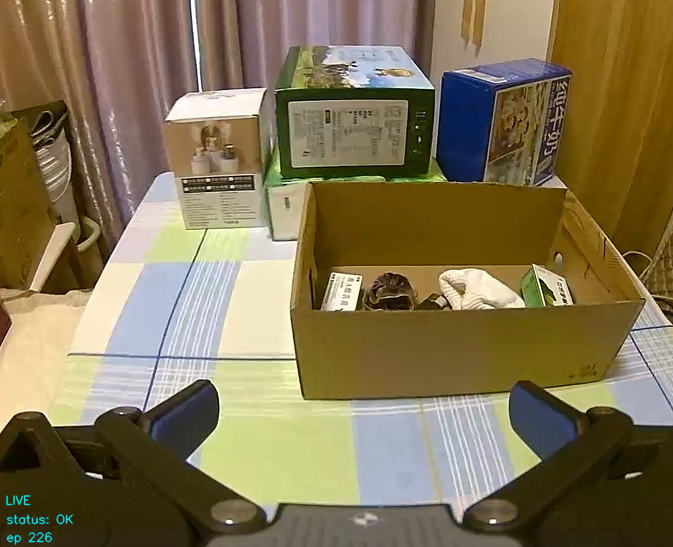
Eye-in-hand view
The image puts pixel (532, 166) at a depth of 28 in.
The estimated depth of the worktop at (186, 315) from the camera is 22 in.
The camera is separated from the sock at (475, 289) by 20 in.
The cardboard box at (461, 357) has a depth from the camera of 16 in.
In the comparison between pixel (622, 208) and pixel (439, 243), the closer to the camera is pixel (439, 243).
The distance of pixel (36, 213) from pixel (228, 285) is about 42 in.
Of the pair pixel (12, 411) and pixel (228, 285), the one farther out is pixel (12, 411).
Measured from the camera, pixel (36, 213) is 48 in away.
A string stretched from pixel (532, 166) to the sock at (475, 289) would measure 13 in.
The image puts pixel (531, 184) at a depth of 29 in.
